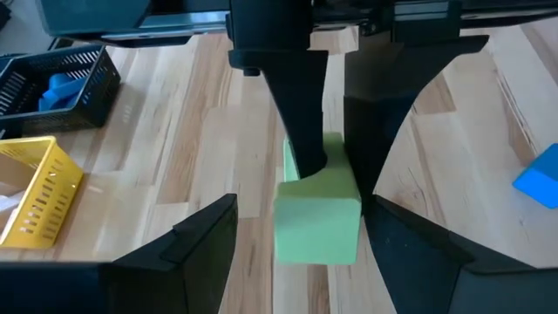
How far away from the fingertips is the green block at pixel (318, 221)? About 1.0 centimeters.
